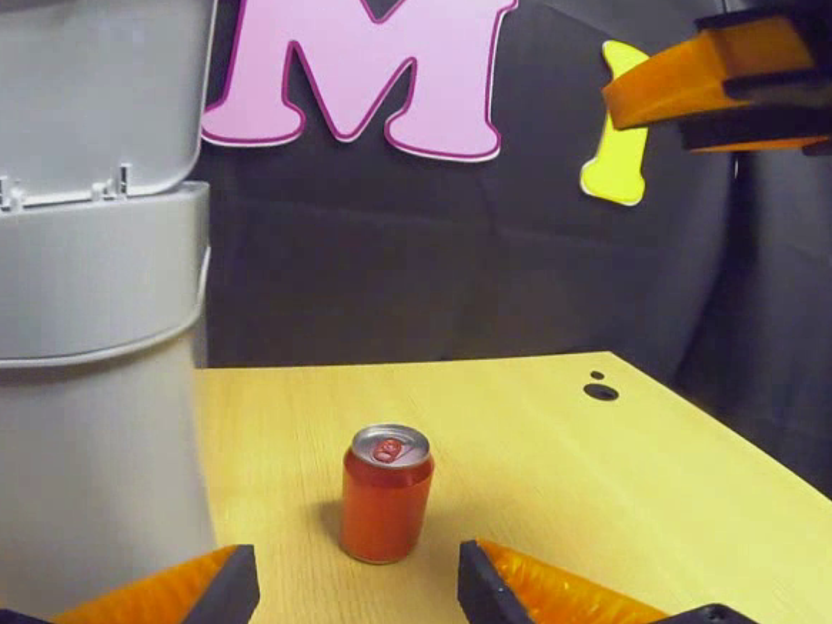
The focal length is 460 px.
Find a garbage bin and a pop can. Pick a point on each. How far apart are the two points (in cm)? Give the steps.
Garbage bin: at (6, 386), depth ~ 10.8 cm
Pop can: at (384, 493), depth ~ 29.6 cm
Gap across the image ~ 15.9 cm
Depth gap = 29.6 - 10.8 = 18.8 cm
Total distance = sqrt(gap across the image**2 + depth gap**2) = sqrt(15.9**2 + 18.8**2) = 24.6 cm
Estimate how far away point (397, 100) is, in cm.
44.7
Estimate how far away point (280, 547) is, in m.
0.339
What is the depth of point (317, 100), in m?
0.428
